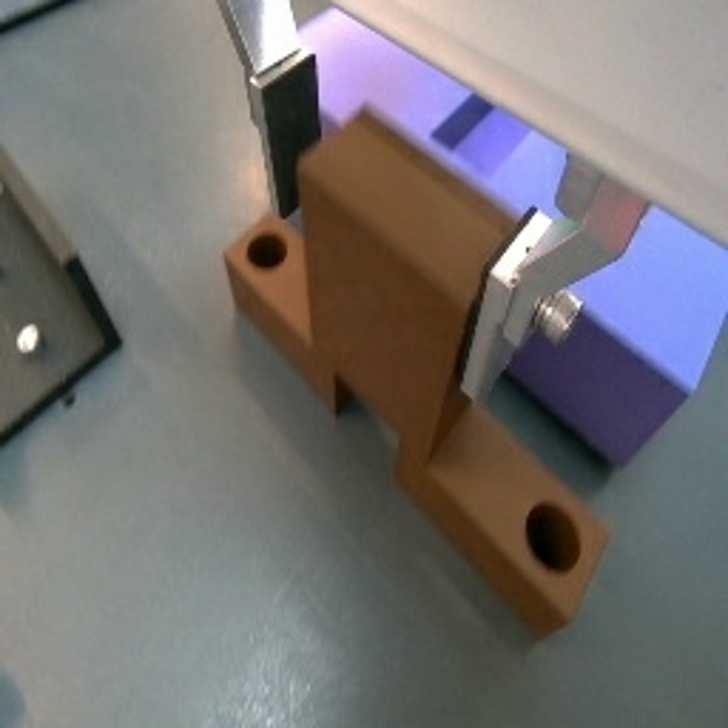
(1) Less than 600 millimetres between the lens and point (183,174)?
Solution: yes
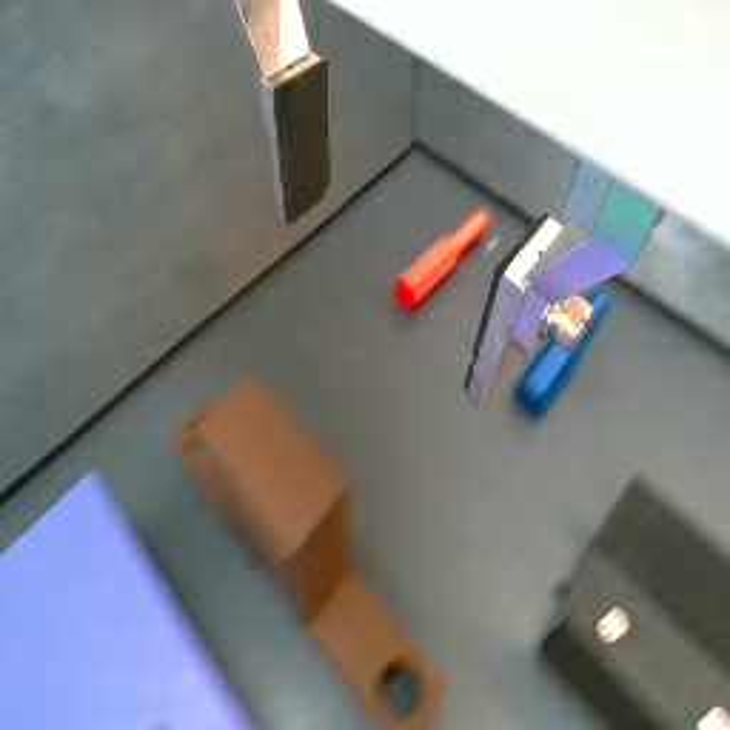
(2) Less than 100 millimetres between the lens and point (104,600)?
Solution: no
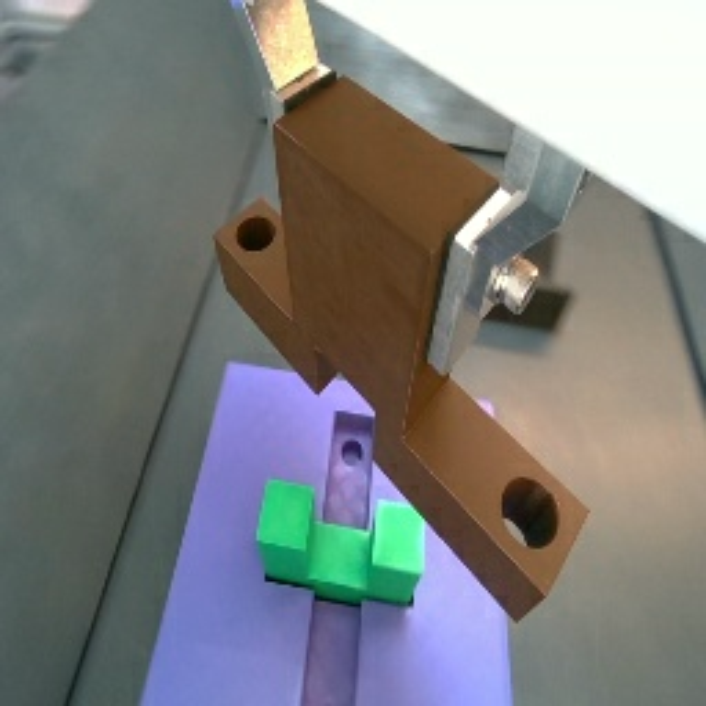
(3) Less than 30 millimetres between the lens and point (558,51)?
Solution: no
